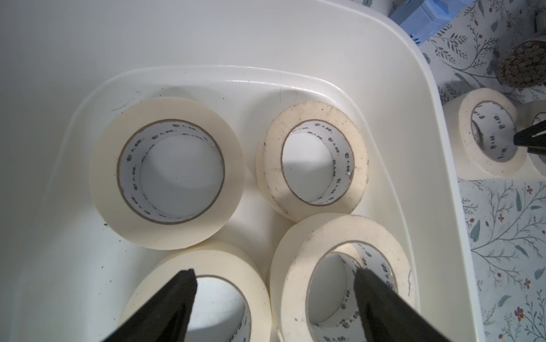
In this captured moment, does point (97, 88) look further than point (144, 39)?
Yes

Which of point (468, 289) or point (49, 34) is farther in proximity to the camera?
point (468, 289)

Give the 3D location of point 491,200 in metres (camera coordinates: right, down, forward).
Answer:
(0.338, 0.043, 0.295)

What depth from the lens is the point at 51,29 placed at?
4.94 inches

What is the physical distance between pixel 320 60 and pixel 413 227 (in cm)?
18.8

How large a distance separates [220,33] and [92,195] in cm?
15.8

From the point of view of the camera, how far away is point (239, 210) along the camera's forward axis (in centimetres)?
20.3

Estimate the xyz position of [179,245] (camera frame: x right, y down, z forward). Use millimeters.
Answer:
(-75, 56, 154)

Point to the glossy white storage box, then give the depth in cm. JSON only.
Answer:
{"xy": [414, 124], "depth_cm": 18.1}

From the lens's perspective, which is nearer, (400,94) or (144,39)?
(144,39)

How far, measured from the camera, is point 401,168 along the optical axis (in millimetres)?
199

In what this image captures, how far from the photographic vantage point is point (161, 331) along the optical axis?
70mm

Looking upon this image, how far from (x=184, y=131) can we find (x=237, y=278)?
13.6 cm

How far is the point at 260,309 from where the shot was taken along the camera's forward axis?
6.47 inches

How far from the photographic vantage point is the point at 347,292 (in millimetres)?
218

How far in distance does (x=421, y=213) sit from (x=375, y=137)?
0.291 ft

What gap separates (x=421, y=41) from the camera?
271 millimetres

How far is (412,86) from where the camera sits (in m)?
0.174
